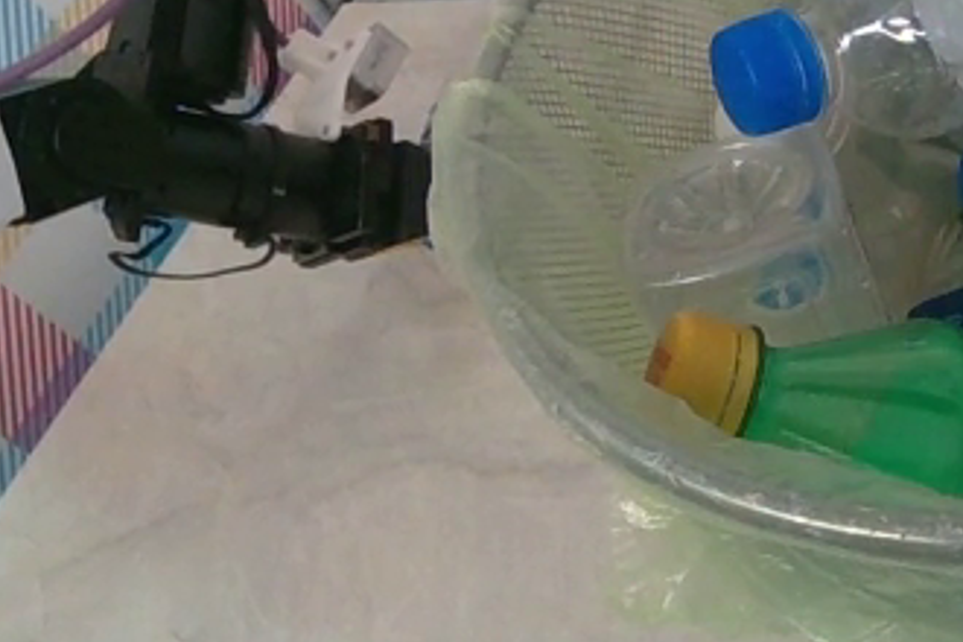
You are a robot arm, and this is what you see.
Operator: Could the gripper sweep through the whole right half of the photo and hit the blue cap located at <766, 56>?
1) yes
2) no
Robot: 1
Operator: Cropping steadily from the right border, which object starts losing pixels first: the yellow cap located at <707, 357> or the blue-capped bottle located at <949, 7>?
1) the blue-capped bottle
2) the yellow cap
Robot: 1
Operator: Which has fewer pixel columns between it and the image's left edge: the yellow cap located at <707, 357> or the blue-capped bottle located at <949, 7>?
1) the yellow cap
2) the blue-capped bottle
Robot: 1
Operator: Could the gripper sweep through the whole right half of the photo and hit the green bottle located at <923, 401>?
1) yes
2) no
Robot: 1
